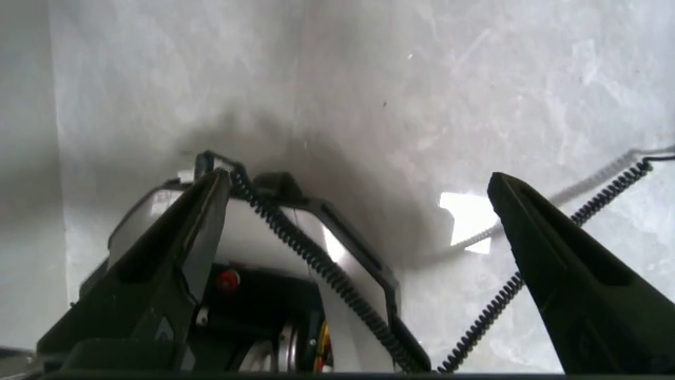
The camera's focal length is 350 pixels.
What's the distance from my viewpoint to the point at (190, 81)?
Roughly 71.3 centimeters
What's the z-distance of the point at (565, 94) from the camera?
Roughly 56.1 centimeters
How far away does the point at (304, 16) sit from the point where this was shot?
Roughly 63.6 centimeters
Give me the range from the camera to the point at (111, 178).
Roughly 81.3 centimeters
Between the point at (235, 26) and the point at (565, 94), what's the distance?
Roughly 60.5 centimeters
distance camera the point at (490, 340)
Roughly 67.9 centimeters
